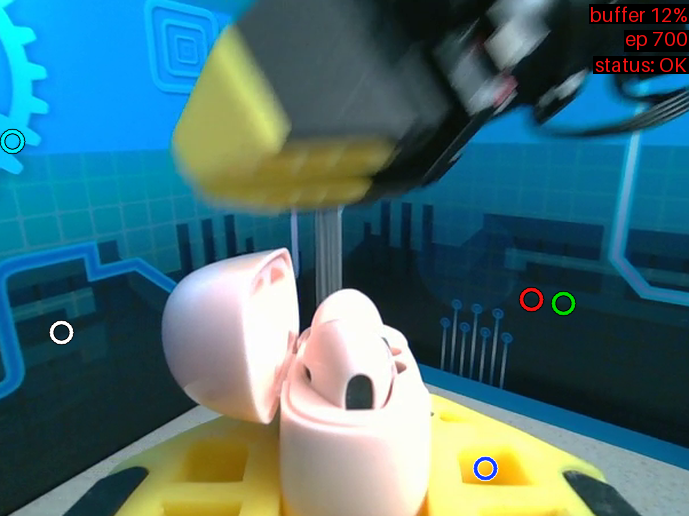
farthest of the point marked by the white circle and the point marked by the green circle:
point marked by the green circle
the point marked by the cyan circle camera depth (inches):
18
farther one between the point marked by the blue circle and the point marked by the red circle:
point marked by the red circle
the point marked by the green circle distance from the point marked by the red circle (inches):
2
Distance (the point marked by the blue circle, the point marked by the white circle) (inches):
23
